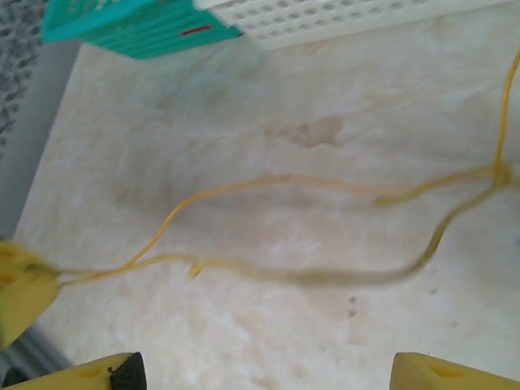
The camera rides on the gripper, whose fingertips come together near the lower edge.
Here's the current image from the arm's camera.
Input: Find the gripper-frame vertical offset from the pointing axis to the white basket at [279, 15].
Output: up by 8.9 cm
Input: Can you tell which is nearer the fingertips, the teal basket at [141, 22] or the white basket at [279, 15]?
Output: the white basket
